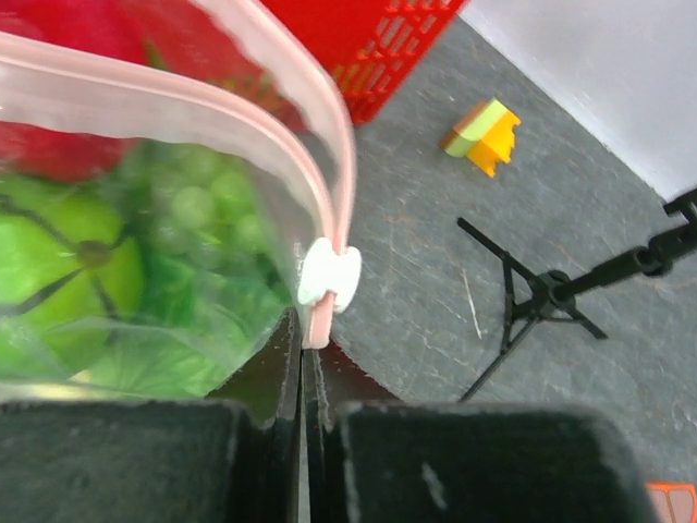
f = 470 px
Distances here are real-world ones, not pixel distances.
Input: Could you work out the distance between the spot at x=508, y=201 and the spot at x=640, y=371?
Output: 8.5 in
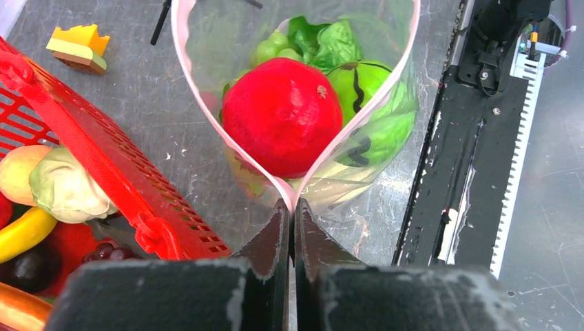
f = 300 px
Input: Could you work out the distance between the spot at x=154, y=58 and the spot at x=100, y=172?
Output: 13.5 in
